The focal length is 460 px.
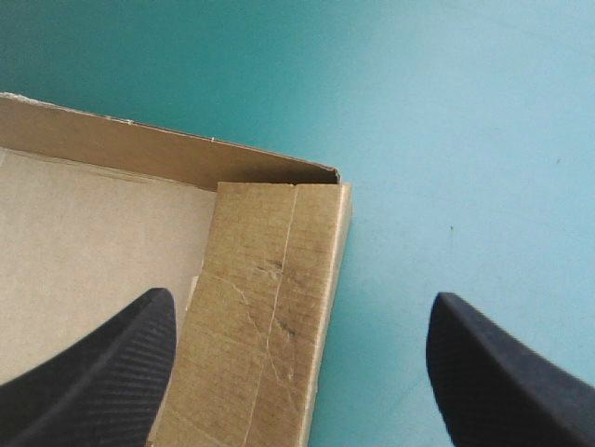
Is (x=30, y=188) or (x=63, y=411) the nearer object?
(x=63, y=411)

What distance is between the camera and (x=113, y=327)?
0.313ft

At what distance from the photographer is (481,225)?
31.7 centimetres

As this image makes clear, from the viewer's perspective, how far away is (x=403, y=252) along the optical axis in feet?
1.043

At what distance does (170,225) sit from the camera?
0.336 m

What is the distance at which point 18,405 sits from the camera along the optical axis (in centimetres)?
6.8

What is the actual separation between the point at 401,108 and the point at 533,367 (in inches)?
10.91

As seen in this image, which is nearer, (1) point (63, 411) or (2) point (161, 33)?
(1) point (63, 411)

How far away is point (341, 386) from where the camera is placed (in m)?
0.303

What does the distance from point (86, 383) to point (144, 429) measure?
0.115 feet

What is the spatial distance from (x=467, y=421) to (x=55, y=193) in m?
0.339

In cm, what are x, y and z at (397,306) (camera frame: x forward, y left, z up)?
(31.1, -6.8, -7.1)

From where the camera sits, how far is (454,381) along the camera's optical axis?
10.4 centimetres

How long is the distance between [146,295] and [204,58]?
291mm

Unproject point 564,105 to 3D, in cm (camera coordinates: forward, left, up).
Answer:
(32.8, -19.0, 6.8)

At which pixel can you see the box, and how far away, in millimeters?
(94, 252), 338 millimeters

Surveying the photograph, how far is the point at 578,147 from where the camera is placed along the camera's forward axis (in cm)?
32.1
